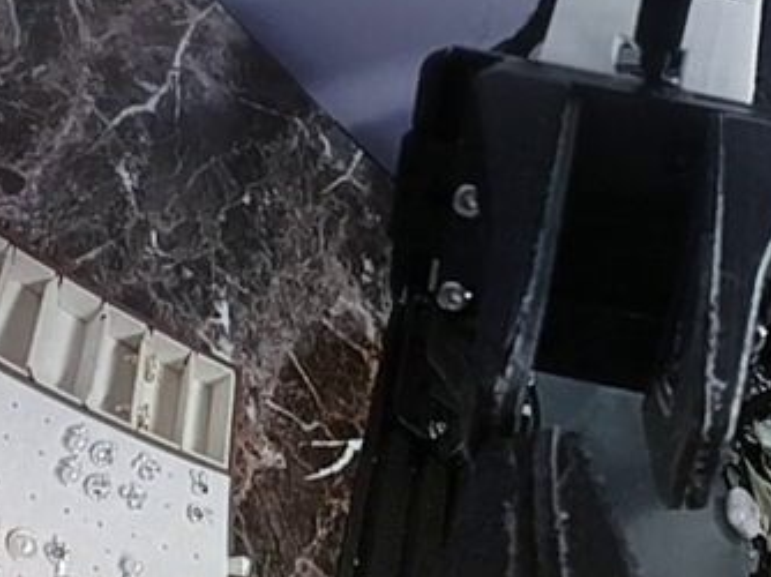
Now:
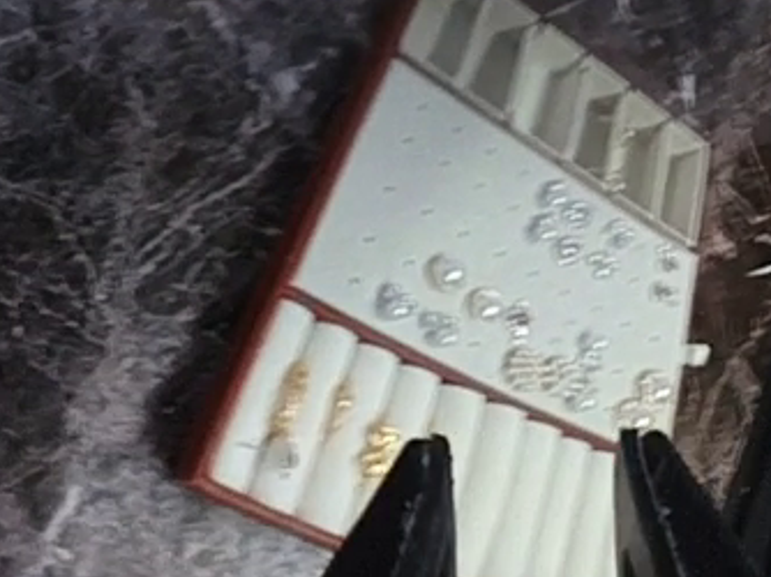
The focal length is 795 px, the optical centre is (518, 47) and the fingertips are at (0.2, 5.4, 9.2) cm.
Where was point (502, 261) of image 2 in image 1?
[35, 503]
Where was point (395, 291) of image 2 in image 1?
out of view
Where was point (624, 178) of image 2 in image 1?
[151, 413]
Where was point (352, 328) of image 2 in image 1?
out of view
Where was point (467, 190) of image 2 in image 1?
out of view
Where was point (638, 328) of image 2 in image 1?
[177, 549]
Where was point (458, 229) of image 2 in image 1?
out of view
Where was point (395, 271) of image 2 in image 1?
out of view
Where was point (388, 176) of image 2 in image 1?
out of view
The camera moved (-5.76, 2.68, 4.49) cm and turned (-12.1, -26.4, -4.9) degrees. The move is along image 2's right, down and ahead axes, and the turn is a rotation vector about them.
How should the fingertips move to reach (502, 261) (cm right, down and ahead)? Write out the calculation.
Match in image 1: (35, 503)
Lens distortion: too large to triangulate
Depth ≈ 25.2 cm
Right of the camera ≈ -0.5 cm
Down from the camera ≈ 7.0 cm
From the fingertips = (right, down, depth) − fingertips = (-0.5, 7.0, 25.2) − (0.2, 5.4, 9.2) = (-0.7, 1.6, 16.0) cm
Between the fingers? no
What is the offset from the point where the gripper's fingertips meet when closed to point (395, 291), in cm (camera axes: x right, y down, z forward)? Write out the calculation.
Match in image 1: out of view, so can't triangulate
Depth ≈ 22.1 cm
Right of the camera ≈ -3.5 cm
Down from the camera ≈ 7.1 cm
From the fingertips = (right, down, depth) − fingertips = (-3.5, 7.1, 22.1) − (0.2, 5.4, 9.2) = (-3.7, 1.7, 12.9) cm
Between the fingers? no
